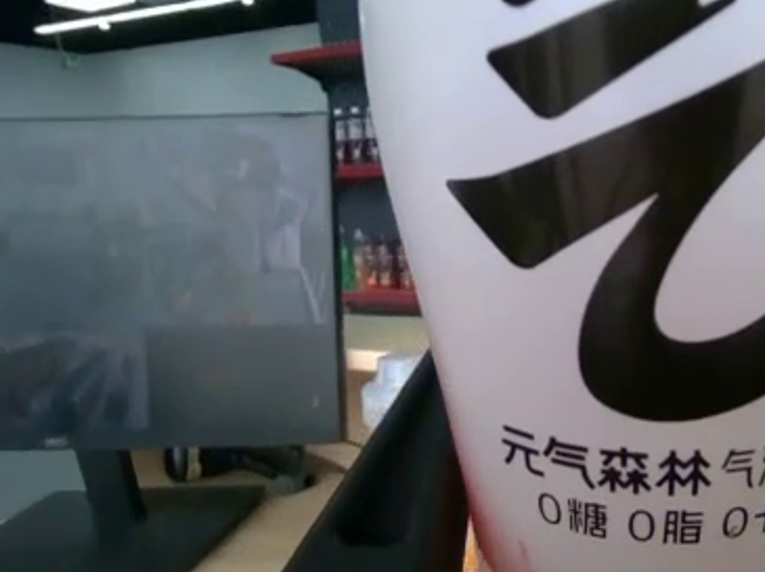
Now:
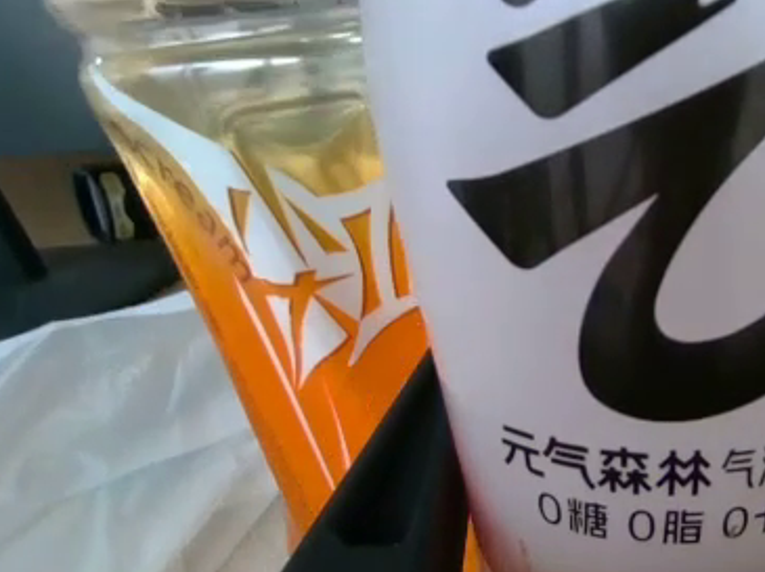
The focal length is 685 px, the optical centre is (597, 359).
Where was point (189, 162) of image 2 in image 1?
out of view
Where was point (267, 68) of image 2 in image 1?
hidden
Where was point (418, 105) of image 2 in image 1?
on the gripper
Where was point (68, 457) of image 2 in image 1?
out of view
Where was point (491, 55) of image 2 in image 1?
on the gripper
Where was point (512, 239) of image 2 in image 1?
on the gripper
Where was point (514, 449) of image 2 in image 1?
on the gripper
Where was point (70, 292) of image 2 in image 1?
[165, 531]
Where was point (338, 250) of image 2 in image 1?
out of view
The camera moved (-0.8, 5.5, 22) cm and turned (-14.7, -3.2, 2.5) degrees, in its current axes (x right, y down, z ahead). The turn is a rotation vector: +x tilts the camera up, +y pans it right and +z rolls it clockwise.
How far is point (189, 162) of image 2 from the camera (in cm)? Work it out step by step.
In image 1: out of view, so can't triangulate
Depth ≈ 11.2 cm
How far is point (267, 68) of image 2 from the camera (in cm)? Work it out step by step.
In image 1: hidden, so can't triangulate
Depth ≈ 10.5 cm
